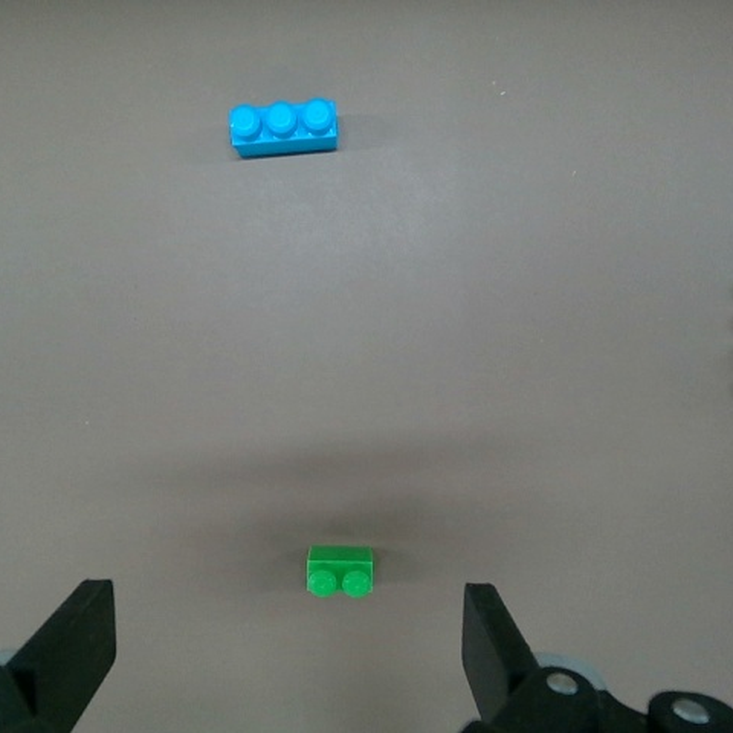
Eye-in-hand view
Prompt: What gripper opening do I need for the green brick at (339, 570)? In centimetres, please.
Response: 4.5 centimetres.

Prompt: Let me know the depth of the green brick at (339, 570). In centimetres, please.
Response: 55.7 centimetres.

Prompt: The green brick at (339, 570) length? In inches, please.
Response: 2.5 inches.

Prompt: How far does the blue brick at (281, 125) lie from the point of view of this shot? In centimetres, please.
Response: 50.8 centimetres.

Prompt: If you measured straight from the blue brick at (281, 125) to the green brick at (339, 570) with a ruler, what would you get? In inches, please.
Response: 15.9 inches.

